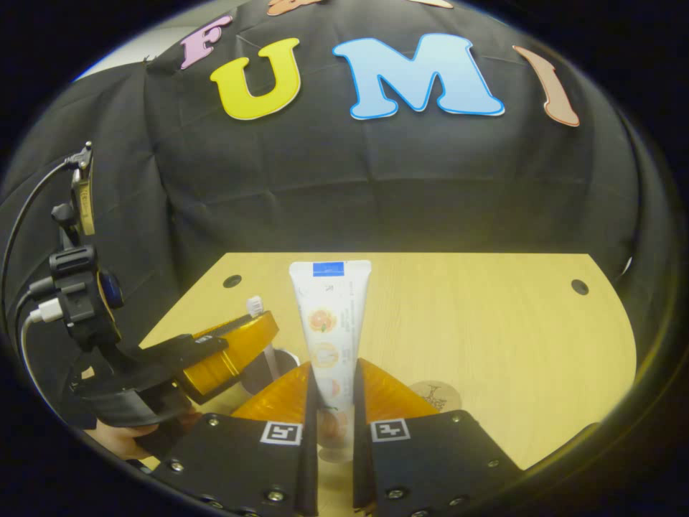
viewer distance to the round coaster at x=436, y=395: 23.2cm
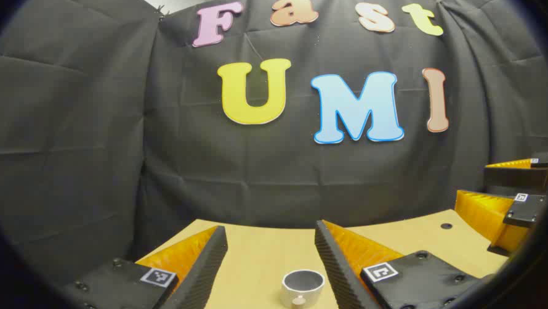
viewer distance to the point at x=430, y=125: 63.5cm
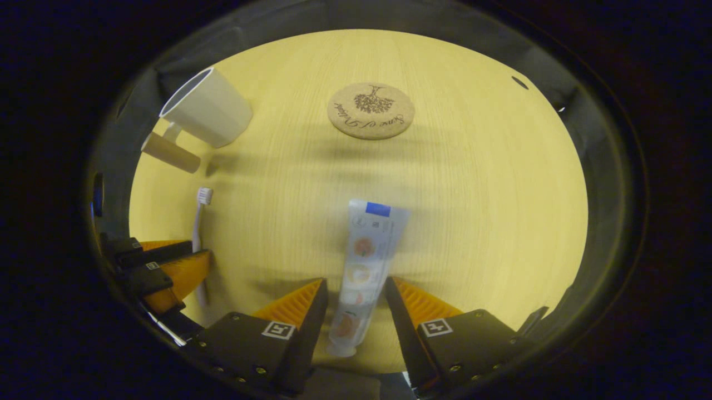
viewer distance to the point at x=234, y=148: 16.1cm
